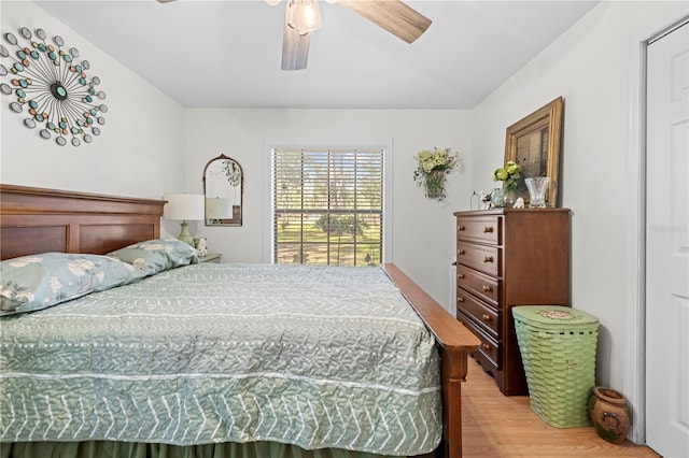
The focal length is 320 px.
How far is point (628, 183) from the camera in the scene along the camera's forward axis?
5.60 feet

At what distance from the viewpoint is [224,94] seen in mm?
3295

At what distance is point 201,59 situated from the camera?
261 centimetres

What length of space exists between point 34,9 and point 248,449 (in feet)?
9.02

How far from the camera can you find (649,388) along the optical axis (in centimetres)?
162

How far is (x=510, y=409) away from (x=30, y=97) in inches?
135

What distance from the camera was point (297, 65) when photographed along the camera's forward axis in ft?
6.61

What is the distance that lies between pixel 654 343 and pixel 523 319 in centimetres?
57

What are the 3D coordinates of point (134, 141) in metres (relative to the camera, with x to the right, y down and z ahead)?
(-1.85, -0.77, 2.85)

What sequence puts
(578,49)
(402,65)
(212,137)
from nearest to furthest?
(578,49) < (402,65) < (212,137)

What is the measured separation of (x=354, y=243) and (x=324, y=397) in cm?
277

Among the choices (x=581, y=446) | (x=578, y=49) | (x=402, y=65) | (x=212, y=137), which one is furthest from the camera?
(x=212, y=137)

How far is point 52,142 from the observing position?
2.07 meters

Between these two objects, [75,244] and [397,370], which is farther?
[75,244]

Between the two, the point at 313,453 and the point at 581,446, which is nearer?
the point at 313,453

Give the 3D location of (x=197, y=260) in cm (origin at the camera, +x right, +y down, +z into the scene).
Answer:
(-124, 27, 274)

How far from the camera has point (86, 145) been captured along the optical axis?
2.34 metres

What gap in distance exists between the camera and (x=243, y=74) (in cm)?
285

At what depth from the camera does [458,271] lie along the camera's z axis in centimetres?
292

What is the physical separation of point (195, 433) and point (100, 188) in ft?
7.06

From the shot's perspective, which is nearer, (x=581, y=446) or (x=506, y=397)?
(x=581, y=446)

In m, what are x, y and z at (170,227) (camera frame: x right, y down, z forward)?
(-1.83, -0.02, 3.41)

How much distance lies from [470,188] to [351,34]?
2.22 metres
